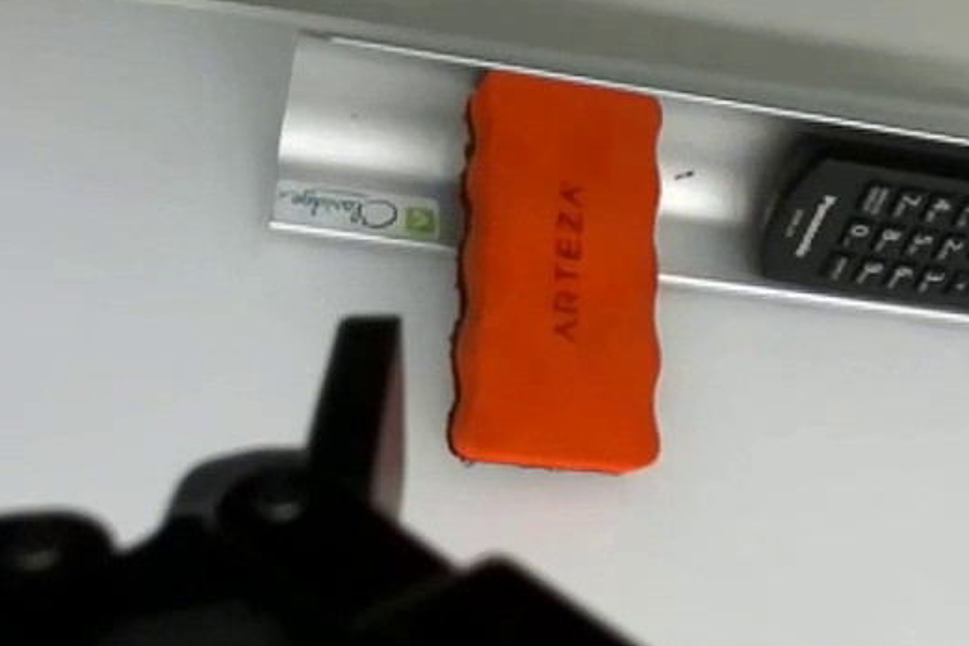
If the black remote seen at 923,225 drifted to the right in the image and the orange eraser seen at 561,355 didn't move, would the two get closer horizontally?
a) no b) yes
a

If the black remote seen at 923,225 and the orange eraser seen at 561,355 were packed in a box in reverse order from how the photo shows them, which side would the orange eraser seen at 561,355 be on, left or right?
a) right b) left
a

